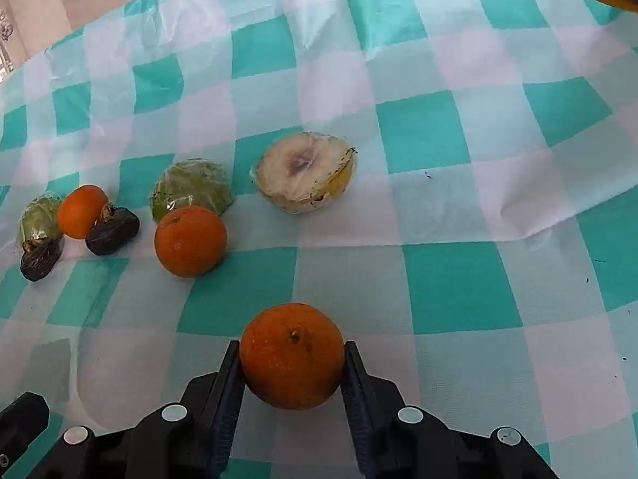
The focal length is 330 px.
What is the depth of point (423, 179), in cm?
19.4
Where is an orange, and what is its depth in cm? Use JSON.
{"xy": [292, 363], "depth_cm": 9.8}
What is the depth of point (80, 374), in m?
0.15
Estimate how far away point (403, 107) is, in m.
0.20
